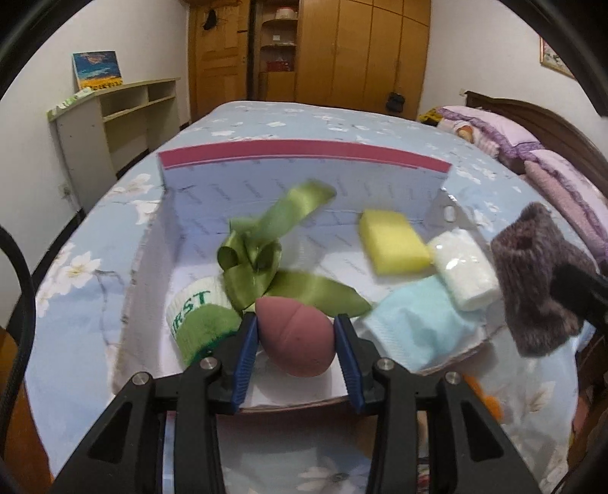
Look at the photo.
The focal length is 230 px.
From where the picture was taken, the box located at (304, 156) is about 18 cm away.
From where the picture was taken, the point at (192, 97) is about 244 cm away.
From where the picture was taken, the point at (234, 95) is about 241 cm away.
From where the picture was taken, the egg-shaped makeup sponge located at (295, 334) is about 10 cm away.
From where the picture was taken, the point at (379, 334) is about 13 cm away.
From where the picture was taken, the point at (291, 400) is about 12 cm away.
